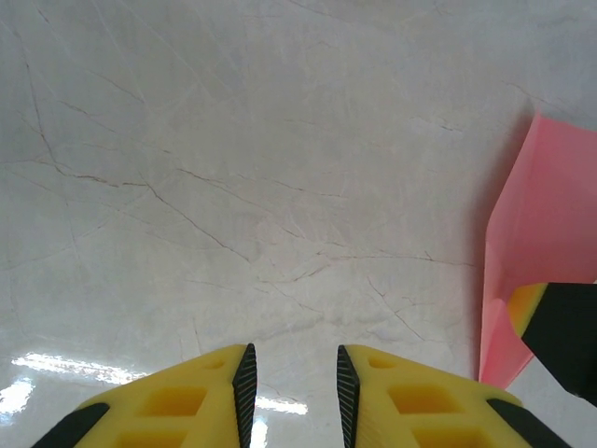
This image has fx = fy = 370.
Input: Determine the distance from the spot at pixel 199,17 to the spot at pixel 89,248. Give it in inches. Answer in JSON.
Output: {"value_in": 4.5}
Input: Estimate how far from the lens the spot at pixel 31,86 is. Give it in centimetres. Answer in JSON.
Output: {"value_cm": 14.6}
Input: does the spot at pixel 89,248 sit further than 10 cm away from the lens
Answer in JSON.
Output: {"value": true}
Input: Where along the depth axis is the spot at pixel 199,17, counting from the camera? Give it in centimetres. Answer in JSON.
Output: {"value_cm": 16.6}
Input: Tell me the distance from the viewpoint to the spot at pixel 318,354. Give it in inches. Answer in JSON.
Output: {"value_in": 8.0}
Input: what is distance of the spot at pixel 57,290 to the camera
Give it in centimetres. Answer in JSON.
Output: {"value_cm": 15.5}
